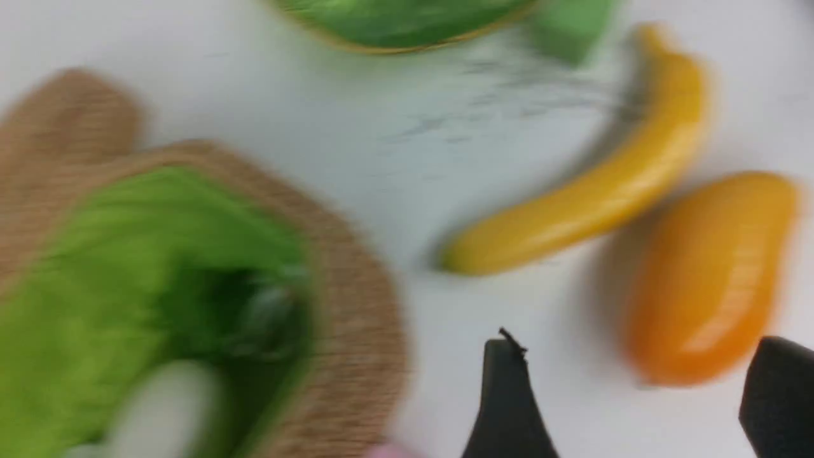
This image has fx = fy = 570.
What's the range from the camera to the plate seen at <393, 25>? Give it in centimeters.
35.7 cm, roughly.

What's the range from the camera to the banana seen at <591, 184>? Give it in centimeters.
30.5 cm, roughly.

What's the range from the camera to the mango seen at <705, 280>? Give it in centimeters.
26.0 cm, roughly.

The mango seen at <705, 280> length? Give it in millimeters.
Roughly 108 mm at its longest.

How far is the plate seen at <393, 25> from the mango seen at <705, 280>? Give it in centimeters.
approx 22.9 cm

